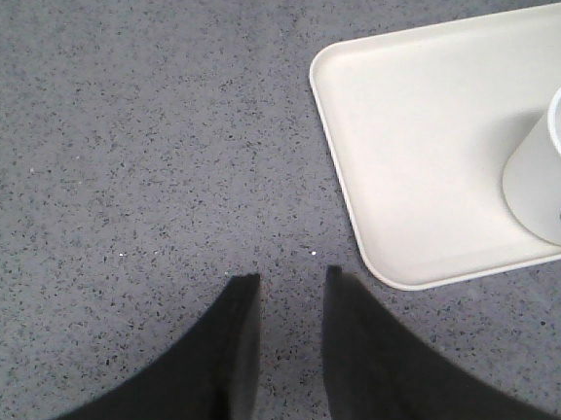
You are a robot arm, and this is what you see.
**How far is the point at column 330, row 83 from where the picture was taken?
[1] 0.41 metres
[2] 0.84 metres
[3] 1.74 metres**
1

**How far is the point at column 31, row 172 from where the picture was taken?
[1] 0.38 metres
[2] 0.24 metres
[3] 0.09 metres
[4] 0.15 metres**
1

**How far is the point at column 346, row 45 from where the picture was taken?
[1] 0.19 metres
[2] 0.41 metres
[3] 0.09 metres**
2

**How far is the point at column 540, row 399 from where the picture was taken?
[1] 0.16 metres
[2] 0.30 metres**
2

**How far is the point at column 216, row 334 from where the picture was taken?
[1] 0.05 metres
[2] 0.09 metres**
2

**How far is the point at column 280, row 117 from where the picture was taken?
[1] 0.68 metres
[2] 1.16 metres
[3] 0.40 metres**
3

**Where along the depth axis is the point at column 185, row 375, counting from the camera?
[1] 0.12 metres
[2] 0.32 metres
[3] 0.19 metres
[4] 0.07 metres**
4

